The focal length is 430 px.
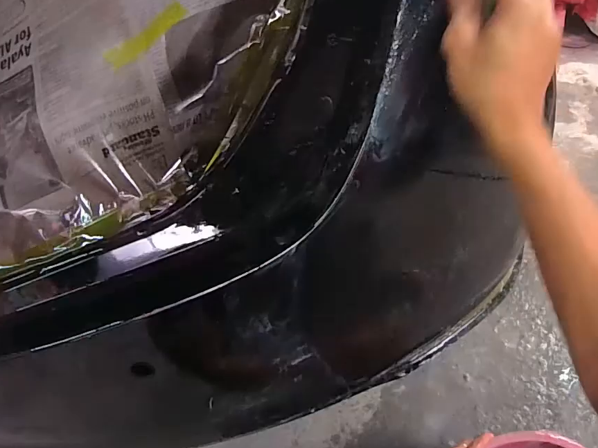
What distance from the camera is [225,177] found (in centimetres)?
33.3

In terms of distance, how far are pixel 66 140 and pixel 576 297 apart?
0.391 m

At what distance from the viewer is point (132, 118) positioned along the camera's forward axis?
317mm

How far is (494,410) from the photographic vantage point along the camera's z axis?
0.744m

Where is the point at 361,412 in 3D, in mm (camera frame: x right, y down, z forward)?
(118, 403, 842)

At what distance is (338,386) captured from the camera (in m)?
0.446

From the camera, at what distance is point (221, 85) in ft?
1.060

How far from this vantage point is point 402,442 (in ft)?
2.467

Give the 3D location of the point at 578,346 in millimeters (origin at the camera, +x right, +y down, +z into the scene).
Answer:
(173, 81, 219)

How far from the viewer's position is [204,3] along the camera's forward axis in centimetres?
29.0

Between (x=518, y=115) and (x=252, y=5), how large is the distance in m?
0.214

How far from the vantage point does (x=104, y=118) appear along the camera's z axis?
31.1cm

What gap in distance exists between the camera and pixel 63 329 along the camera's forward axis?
1.044ft

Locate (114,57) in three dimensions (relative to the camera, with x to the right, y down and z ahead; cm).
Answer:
(-15.7, -13.0, 30.5)
